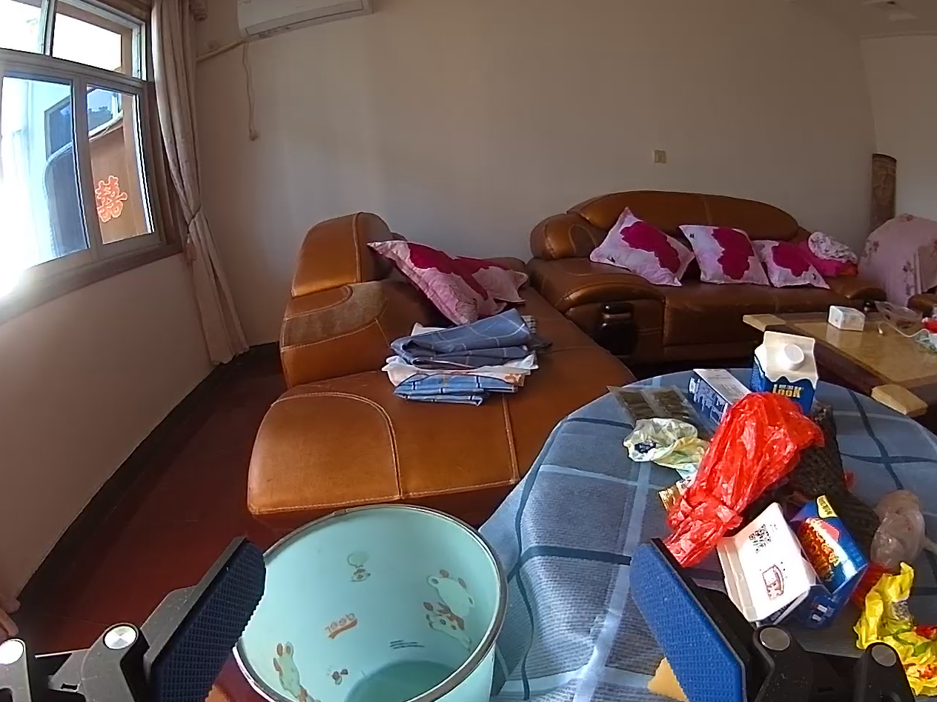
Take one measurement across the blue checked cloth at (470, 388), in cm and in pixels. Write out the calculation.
Actual size ~ 27.5 cm
Edge pixels: (398, 385), (514, 391)
Apparent size = sqrt((514 - 398)**2 + (391 - 385)**2) = 116 px
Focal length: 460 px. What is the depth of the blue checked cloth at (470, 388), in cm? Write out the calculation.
Depth = focal length * actual size / apparent size = 460 * 27.5 / 116 = 109.1 cm
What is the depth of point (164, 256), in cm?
196.2
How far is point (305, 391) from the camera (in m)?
1.20
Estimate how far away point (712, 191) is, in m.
2.40
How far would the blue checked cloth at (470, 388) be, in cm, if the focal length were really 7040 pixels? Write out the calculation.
Depth = focal length * actual size / apparent size = 7040 * 27.5 / 116 = 1669.0 cm
